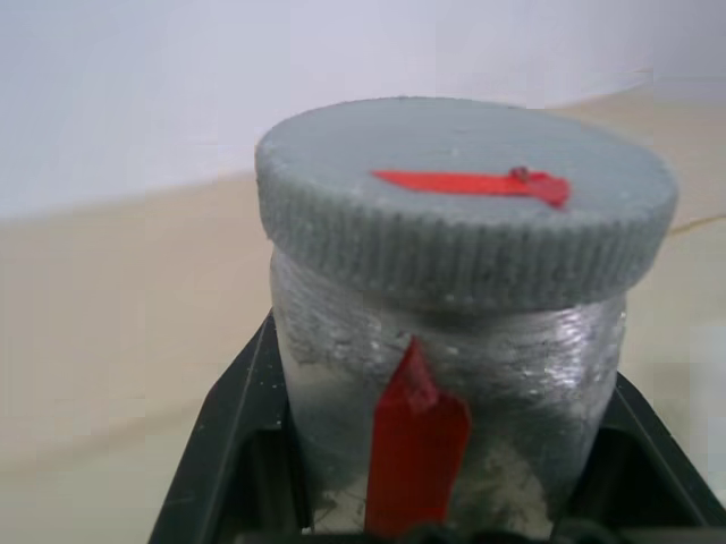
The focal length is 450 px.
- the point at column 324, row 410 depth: 2 in
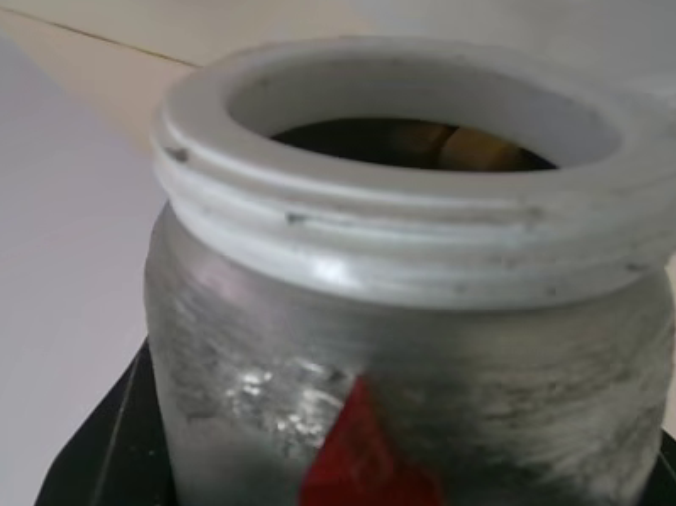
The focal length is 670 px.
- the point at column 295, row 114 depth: 3 in
